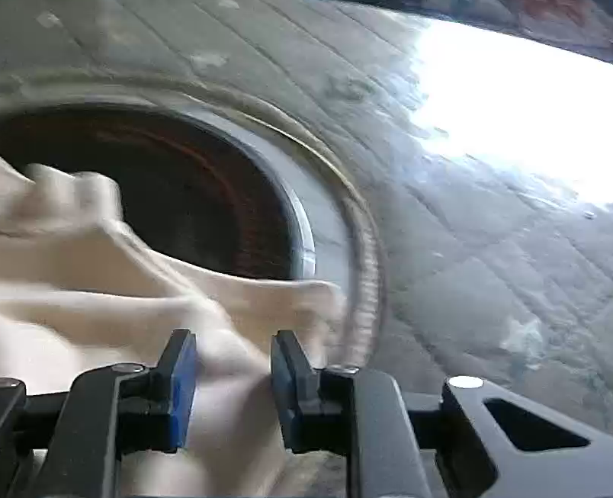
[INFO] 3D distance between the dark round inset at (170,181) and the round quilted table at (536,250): 0.17 metres
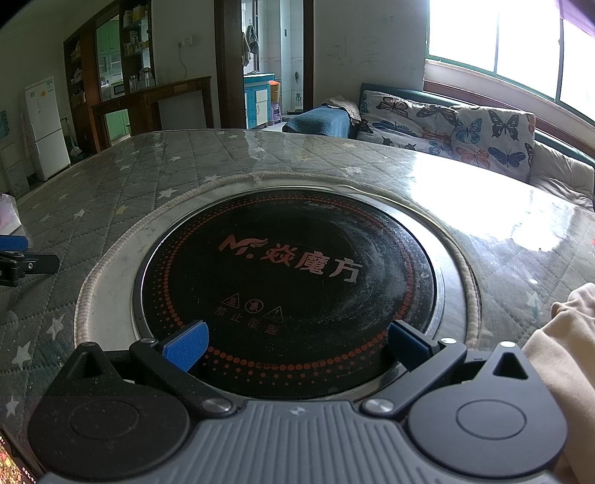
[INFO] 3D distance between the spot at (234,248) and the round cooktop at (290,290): 0.07 metres
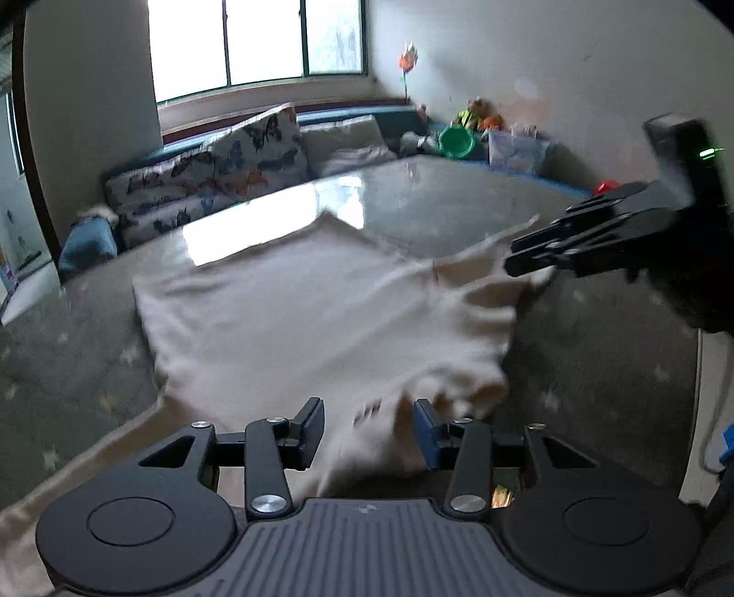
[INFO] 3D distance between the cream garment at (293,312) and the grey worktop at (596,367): 0.27 metres
